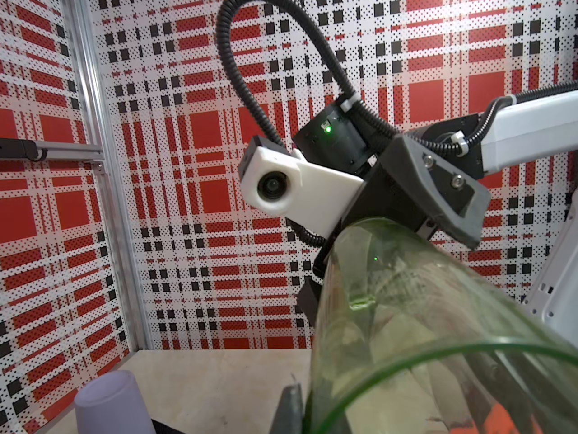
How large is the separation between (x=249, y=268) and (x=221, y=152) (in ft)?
0.86

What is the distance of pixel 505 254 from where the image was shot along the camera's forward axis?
62.6 cm

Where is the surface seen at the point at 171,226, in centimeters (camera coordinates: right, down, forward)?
(-28.3, 2.2, 76.1)

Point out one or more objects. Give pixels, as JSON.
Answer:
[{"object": "tall clear green glass", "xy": [456, 337]}]

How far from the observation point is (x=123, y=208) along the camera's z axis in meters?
0.77

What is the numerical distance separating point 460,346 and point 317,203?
15.2 centimetres

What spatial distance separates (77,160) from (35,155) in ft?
0.39

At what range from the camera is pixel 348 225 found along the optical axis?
0.654 feet

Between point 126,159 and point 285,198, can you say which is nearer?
point 285,198

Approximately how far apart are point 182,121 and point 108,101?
0.18 m

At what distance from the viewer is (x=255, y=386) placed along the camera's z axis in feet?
1.87

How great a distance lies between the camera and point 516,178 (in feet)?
1.97

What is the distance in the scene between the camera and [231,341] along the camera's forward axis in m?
0.78

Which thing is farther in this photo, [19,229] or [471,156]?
[19,229]

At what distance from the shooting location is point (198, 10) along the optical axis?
66.7 centimetres

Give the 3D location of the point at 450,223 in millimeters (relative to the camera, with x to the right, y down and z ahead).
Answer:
(77, 3, 140)

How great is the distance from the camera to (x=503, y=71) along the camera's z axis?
1.879 ft

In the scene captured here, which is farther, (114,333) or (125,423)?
(114,333)
